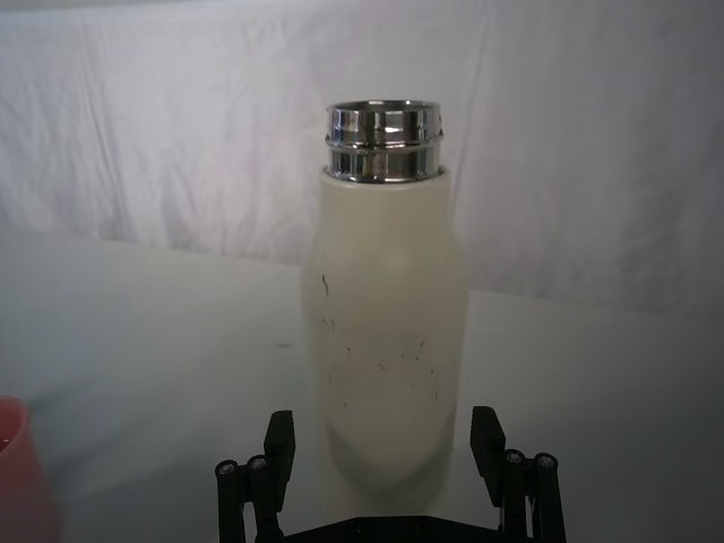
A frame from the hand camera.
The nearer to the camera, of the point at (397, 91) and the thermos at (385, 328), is the thermos at (385, 328).
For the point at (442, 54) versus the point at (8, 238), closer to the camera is the point at (442, 54).
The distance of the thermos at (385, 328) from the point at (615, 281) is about 46.2 centimeters.
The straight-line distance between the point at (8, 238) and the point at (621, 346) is 85.4 centimeters.
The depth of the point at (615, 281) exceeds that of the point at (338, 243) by 36.7 centimeters.
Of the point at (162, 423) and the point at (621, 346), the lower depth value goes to the point at (162, 423).
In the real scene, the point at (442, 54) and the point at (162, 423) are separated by 43.5 centimeters, point to point.
